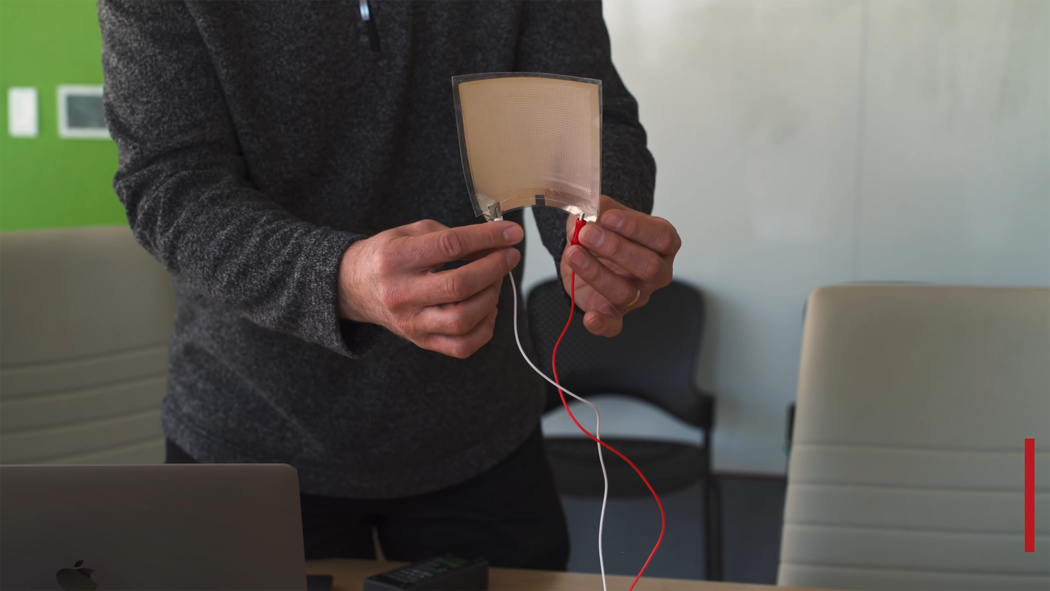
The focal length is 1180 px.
the black office chair seen at x=638, y=377 z distance from camera - 97.6 inches
depth of the point at x=418, y=425 - 46.5 inches
the man's black pants camera depth - 47.6 inches
depth at the transparent plastic film - 38.9 inches
depth to the point at x=845, y=485 - 50.5 inches
